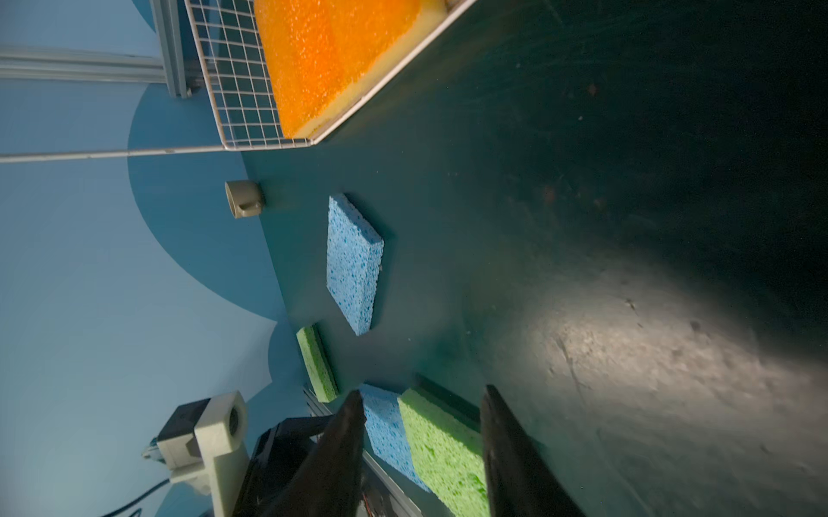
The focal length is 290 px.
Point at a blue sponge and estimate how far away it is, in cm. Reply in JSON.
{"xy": [355, 243], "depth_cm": 25.6}
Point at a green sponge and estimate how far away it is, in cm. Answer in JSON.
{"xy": [317, 367], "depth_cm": 45.9}
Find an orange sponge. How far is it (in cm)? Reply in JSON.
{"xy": [334, 44], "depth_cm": 16.8}
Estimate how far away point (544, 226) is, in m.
0.131
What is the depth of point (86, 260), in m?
0.537
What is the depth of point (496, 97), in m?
0.135
